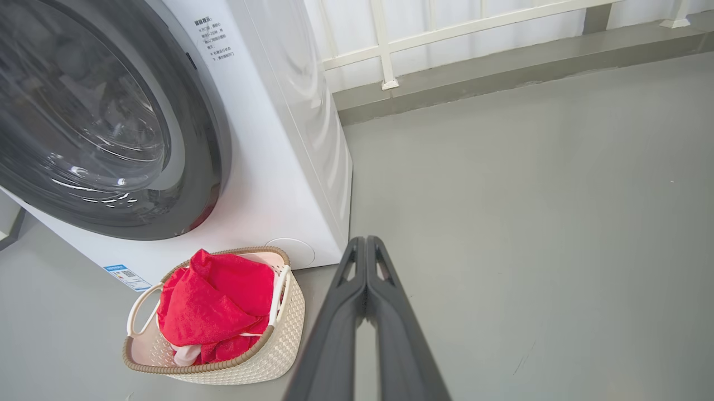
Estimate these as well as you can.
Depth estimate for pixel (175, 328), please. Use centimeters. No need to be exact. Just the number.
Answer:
50
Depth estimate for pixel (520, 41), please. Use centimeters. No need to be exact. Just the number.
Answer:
129
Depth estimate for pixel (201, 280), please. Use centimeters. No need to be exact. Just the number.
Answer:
50
